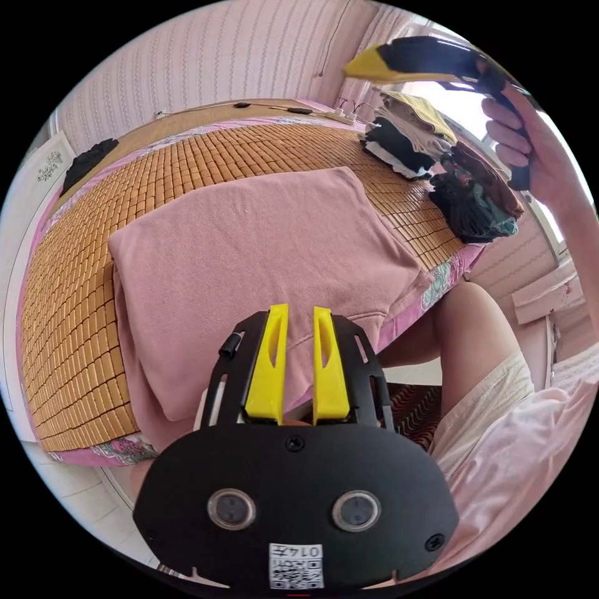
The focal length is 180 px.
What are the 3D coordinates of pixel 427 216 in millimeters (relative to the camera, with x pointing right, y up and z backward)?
(421, 298, -460)

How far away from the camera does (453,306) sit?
33.6 centimetres

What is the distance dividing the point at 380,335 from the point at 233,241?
11.04 inches

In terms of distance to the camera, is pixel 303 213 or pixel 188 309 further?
pixel 303 213

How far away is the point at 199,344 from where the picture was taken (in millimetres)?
177

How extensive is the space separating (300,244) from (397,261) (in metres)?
0.18

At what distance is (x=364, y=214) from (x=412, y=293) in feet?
0.58

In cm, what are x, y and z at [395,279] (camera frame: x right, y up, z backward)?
(15.2, 4.2, -26.5)

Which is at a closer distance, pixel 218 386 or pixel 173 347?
pixel 218 386

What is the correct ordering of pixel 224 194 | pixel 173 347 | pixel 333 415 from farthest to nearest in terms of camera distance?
1. pixel 224 194
2. pixel 173 347
3. pixel 333 415

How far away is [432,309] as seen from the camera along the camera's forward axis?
404 millimetres

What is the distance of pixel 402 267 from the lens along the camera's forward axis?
0.927 ft

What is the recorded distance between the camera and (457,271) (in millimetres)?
421

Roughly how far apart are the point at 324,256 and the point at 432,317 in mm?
369

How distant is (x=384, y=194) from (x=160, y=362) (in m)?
0.64

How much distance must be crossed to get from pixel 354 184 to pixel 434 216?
0.39m

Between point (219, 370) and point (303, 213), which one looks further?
point (303, 213)

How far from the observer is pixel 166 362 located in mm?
157

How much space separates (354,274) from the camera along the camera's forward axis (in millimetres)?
253

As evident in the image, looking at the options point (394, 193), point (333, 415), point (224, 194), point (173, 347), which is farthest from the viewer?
point (394, 193)

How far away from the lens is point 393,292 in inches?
10.11

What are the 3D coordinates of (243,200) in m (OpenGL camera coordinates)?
(-0.094, 0.165, -0.241)

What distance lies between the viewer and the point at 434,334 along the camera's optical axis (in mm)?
400
